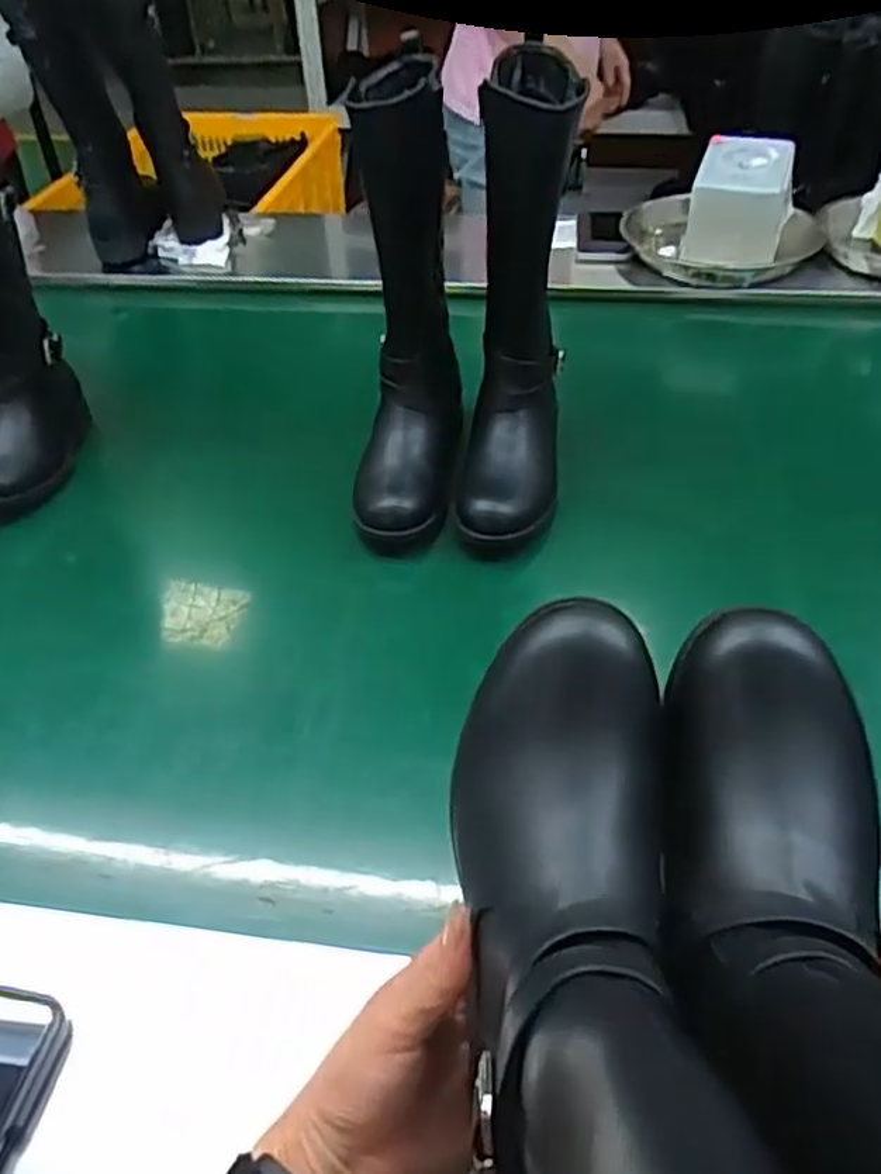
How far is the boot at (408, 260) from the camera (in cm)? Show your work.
Edge pixels: (402, 45), (408, 551)
Actual size ~ 43.3 cm
Apparent size = sqrt((408 - 402)**2 + (551 - 45)**2) = 506 px
Focal length ~ 830 px
Distance from the camera = focal length * actual size / apparent size = 830 * 43.3 / 506 = 71.0 cm
